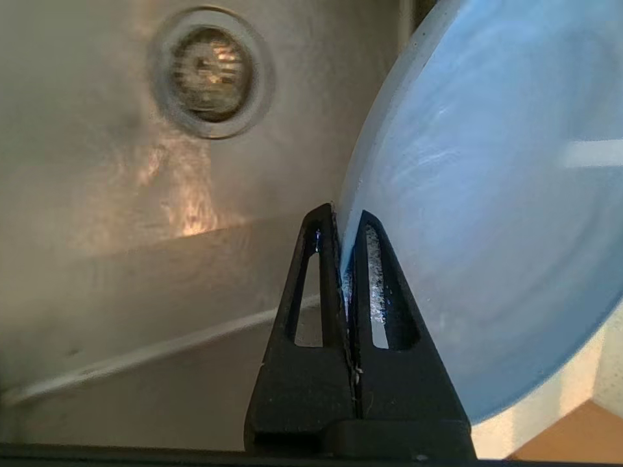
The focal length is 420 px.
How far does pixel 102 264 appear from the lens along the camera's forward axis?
14.98 inches

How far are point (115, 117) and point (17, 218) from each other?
0.11 meters

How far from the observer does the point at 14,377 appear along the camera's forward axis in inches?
14.19

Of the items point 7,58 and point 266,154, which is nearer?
point 7,58

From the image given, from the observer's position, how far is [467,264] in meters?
0.19

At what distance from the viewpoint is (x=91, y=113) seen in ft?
1.13

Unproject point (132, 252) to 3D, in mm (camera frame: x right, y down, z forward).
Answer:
(-170, 18, 394)

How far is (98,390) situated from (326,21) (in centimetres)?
42.5

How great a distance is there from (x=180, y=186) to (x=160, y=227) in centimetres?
4.4

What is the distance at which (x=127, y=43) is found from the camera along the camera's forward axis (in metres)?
0.34

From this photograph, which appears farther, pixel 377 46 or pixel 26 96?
pixel 377 46

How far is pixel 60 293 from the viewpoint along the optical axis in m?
0.36

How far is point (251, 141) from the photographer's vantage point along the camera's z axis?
0.43 metres

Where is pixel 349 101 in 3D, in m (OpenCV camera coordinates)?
(0.042, -0.149, 0.481)

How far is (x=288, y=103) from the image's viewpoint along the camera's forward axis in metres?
0.44

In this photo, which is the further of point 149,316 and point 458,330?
point 149,316

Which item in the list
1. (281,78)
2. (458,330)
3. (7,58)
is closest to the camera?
(458,330)

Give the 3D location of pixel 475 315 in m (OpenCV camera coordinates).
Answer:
(0.076, 0.038, 0.199)

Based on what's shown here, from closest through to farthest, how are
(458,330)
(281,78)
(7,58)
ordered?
(458,330) < (7,58) < (281,78)

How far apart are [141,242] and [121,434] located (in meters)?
0.17

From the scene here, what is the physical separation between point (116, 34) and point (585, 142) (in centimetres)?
33.9

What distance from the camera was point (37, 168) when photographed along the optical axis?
33.2 centimetres

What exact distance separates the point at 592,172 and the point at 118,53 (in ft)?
1.13
